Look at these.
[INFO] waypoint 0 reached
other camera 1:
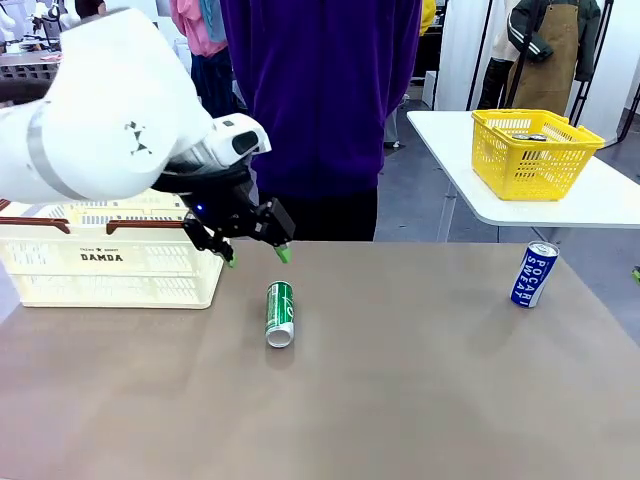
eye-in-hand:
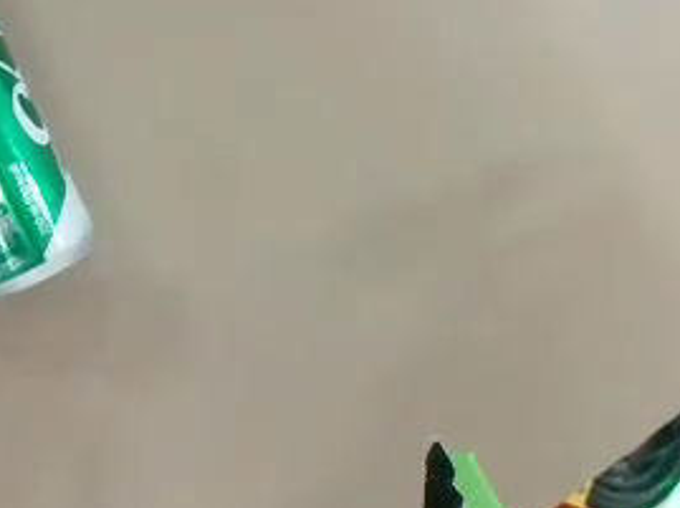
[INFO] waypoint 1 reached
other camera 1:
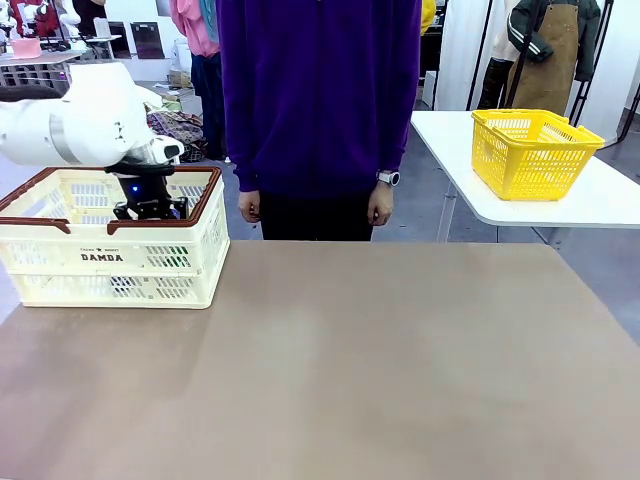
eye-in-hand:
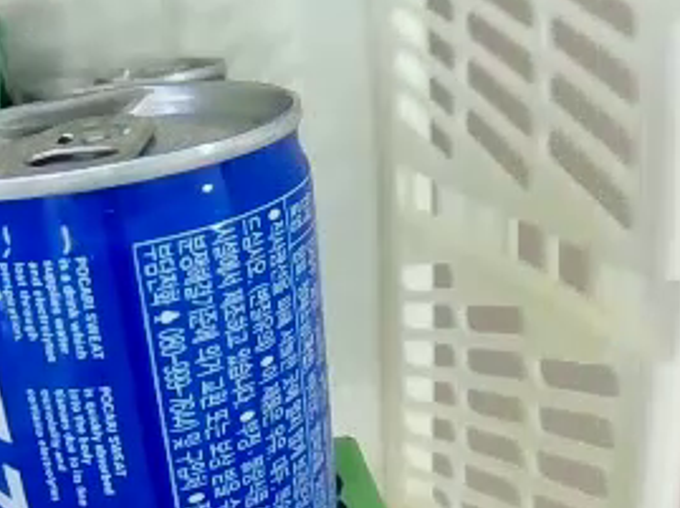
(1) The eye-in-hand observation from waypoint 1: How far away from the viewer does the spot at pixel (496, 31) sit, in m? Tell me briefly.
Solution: The spot at pixel (496, 31) sits 0.201 m from the camera.
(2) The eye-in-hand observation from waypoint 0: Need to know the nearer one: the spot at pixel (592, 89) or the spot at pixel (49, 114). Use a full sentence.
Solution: Between the spot at pixel (592, 89) and the spot at pixel (49, 114), the one more in the foreground is the spot at pixel (49, 114).
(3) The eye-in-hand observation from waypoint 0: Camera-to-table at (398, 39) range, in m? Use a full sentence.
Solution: The distance between the lens and the table at (398, 39) is 0.425 m.
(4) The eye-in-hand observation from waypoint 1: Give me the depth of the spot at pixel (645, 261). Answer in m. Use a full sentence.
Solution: In camera coordinates, the spot at pixel (645, 261) has a depth of 0.162 m.
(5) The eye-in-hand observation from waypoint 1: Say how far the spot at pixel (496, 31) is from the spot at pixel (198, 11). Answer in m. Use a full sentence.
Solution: The vector from the spot at pixel (496, 31) to the spot at pixel (198, 11) has a length of 0.086 m.
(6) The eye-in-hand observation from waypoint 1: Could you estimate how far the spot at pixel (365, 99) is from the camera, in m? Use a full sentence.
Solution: The distance between the lens and the spot at pixel (365, 99) is 0.264 m.
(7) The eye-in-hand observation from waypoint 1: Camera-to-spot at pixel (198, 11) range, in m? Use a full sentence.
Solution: From where the picture was taken, the spot at pixel (198, 11) is about 0.242 m away.
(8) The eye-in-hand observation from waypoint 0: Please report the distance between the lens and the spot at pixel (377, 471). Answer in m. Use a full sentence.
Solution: The z-distance from the camera to the spot at pixel (377, 471) is 0.431 m.
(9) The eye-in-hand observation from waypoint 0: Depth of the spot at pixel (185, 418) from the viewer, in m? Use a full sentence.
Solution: The camera sees the spot at pixel (185, 418) at a depth of 0.382 m.
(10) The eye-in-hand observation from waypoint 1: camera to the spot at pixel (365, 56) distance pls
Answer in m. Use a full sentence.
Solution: The image puts the spot at pixel (365, 56) at a depth of 0.260 m.
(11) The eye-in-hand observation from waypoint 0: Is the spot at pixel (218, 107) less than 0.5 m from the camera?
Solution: yes
